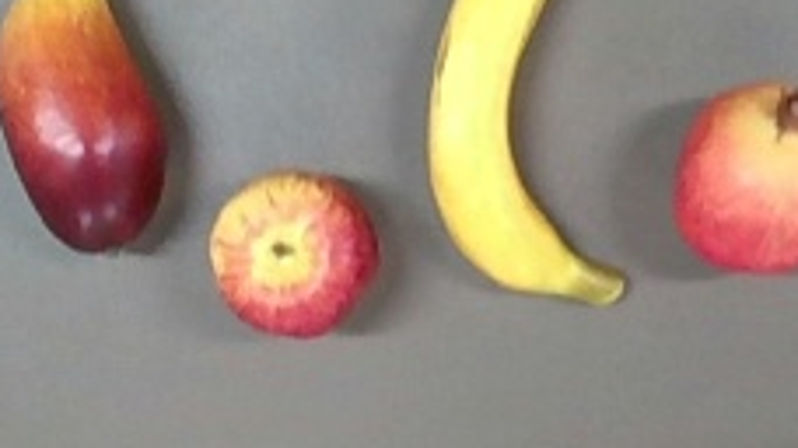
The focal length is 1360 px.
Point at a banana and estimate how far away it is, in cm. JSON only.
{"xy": [495, 218], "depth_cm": 58.5}
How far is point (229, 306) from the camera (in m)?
0.58
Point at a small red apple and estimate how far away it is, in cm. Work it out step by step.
Position in the image: (775, 155)
Opposite edges: (768, 82), (768, 271)
Size in the image = 271 - 82 = 189 px
Actual size ≈ 7.6 cm
Depth = focal length × actual size / size in the image = 1360 × 7.6 / 189 = 54.7 cm
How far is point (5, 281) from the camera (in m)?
0.65
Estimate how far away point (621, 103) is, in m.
0.61
